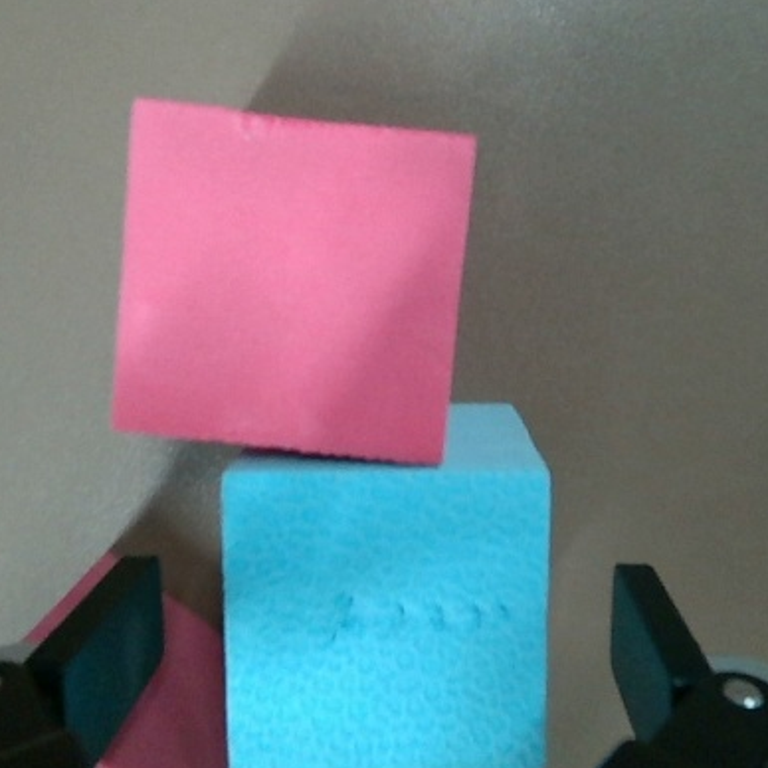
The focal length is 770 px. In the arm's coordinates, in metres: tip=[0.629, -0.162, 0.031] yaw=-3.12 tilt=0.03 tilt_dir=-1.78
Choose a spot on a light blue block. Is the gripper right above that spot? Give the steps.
Light blue block: at (386, 586)
Where the gripper would land: (387, 603)
Error right in the image ≈ 0.002 m
Error up in the image ≈ 0.015 m
Image right, in the arm's axes = (cos(yaw), sin(yaw)) = (cos(-3.12), sin(-3.12)) = (-1.000, -0.022)
Image up, in the arm's axes = (-sin(yaw), cos(yaw)) = (0.022, -1.000)
Move = error right × image right + error up × image up = 0.002 × (-1.000, -0.022) + 0.015 × (0.022, -1.000) = (-0.002, -0.015) m
New position = tip + move = (0.629, -0.162) + (-0.002, -0.015) = (0.627, -0.177) m
Distance to move = √((-0.002)² + (-0.015)²) = 0.015 m
Lined up (within 0.02 m)? 0.015 < 0.02, so yes
